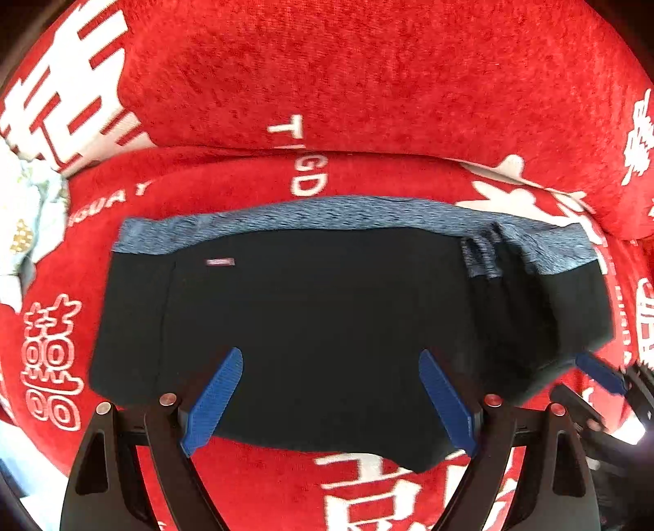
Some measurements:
### Looking at this photo, what's the depth of the blue-grey patterned waistband seen at [327, 214]?
Its depth is about 23.3 centimeters.

### Locate a red plush cover and estimate the distance from the camera (centimeters).
[368, 81], 20.1 centimeters

